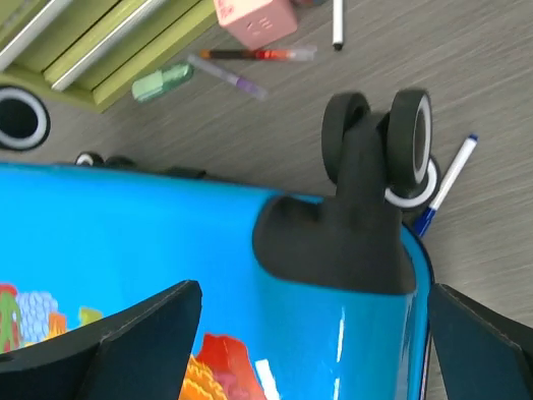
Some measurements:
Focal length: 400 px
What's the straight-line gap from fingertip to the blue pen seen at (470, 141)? 259 mm
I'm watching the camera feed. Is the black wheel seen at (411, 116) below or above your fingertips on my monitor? above
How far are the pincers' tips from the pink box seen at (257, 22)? 329 mm
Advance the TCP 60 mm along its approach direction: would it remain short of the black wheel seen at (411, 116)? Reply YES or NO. YES
